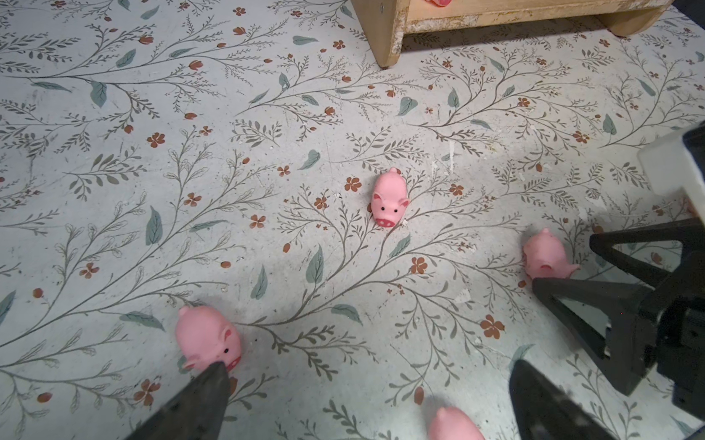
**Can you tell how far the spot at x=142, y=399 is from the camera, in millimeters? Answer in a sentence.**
The depth of the spot at x=142, y=399 is 201 millimeters.

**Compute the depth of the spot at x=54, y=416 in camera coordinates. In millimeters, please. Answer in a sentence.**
The distance from the camera to the spot at x=54, y=416 is 196 millimeters.

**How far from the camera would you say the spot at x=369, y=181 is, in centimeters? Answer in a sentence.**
From the lens, the spot at x=369, y=181 is about 28.2 centimeters away.

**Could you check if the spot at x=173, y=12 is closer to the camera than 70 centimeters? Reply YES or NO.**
YES

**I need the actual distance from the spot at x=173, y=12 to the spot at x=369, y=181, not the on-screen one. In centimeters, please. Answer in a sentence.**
distance from the spot at x=173, y=12 to the spot at x=369, y=181 is roughly 34.0 centimeters

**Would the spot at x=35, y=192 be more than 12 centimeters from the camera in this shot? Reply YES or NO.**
YES

